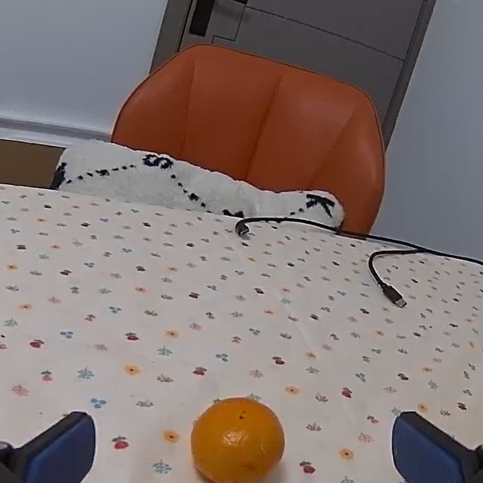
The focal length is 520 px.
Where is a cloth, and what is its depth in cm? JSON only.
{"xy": [94, 167], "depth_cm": 78.5}
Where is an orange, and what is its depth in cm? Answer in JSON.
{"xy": [237, 439], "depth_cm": 20.1}
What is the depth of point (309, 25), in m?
1.539
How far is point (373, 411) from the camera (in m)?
0.290
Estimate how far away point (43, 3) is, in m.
1.311
